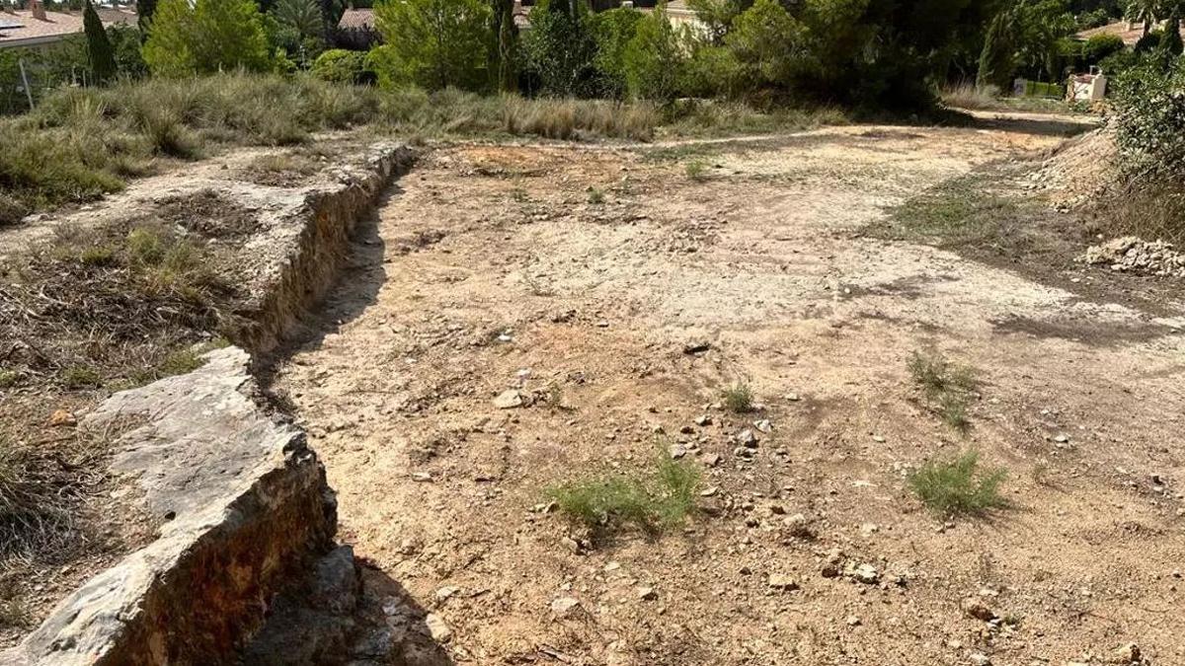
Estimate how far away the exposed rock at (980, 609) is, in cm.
318.8
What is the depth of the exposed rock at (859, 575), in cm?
339.1
